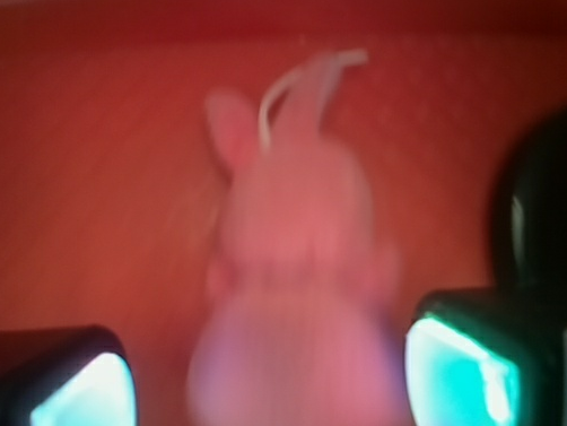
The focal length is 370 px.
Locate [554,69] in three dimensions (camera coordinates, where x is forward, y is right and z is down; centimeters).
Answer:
(11.2, 8.5, -4.5)

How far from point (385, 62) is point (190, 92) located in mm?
57

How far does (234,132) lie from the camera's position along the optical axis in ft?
0.30

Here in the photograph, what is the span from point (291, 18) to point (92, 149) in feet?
0.21

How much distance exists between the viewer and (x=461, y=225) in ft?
0.34

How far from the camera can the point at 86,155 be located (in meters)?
0.10

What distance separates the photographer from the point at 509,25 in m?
0.11

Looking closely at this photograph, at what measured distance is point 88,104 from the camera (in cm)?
9.9

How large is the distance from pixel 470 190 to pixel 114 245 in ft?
0.32

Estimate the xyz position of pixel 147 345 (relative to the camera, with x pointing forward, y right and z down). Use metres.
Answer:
(0.093, -0.035, 0.034)

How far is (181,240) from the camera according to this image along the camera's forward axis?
0.10 metres

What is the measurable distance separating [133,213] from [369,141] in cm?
6.7

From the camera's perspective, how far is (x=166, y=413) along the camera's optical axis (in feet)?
0.30

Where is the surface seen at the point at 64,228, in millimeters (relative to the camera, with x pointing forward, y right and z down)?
(95, -57, 4)

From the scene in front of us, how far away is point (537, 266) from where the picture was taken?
9.1 cm

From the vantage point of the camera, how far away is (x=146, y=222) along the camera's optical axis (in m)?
0.10

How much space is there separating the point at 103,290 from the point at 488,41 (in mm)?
133

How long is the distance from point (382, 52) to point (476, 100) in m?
0.03
